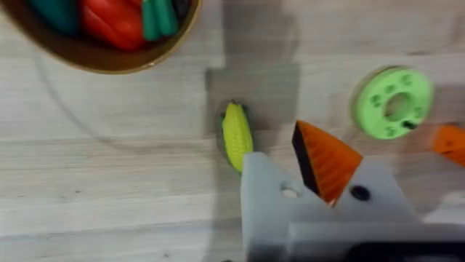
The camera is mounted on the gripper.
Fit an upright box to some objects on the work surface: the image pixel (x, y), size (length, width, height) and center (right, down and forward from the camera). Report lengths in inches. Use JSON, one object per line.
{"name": "yellow toy corn", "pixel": [237, 138], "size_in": [3.0, 1.2, 1.3], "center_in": [0.2, 0.2, 12.3]}

